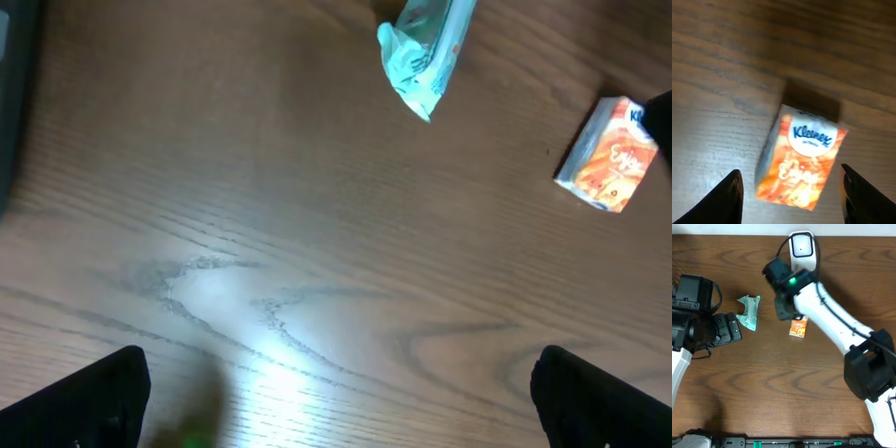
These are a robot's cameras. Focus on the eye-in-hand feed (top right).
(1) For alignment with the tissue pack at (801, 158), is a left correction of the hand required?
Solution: no
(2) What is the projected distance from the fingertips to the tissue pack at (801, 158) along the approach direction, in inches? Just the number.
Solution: 1.8
